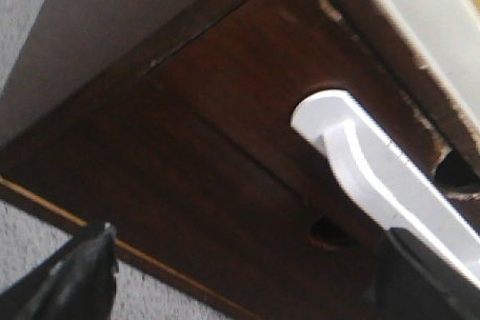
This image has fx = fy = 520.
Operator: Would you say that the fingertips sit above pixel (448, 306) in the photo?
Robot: Yes.
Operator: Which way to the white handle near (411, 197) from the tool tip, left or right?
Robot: Pretty sure it's right.
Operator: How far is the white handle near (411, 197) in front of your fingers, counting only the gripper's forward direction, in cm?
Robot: Roughly 14 centimetres.
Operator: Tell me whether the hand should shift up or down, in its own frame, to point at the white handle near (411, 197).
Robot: The gripper should go down.
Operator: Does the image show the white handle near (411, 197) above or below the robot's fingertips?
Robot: The white handle near (411, 197) appears above the robot's fingertips in the image.
